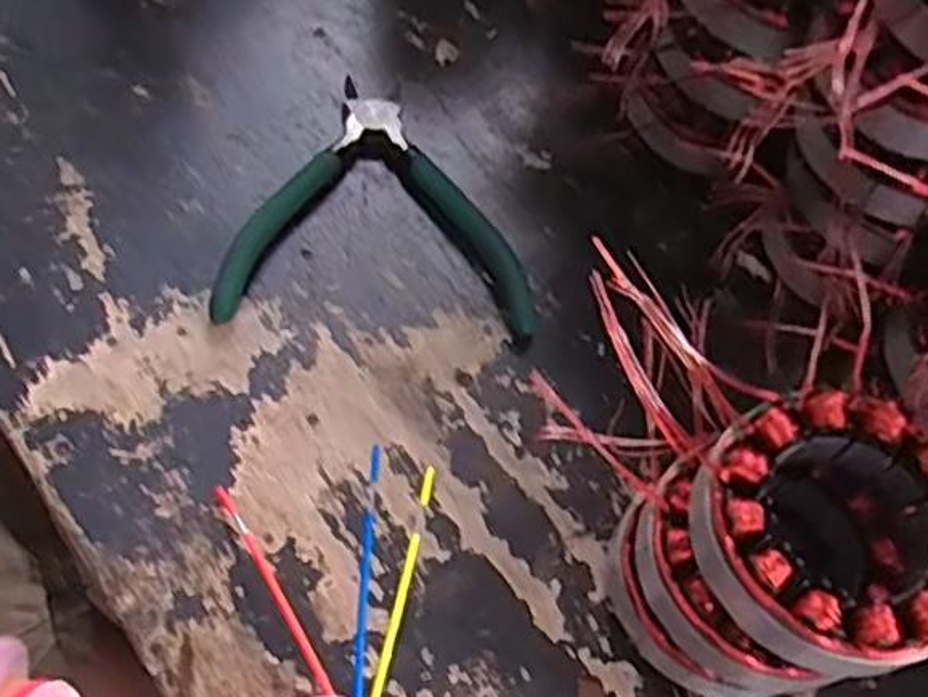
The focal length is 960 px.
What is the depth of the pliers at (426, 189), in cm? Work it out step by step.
Edge pixels: (207, 306), (534, 306)
Real size parallel to the image plane: about 14.7 cm
Apparent size = 534 - 207 = 327 px
Depth = focal length * real size / apparent size = 960 * 14.7 / 327 = 43.2 cm
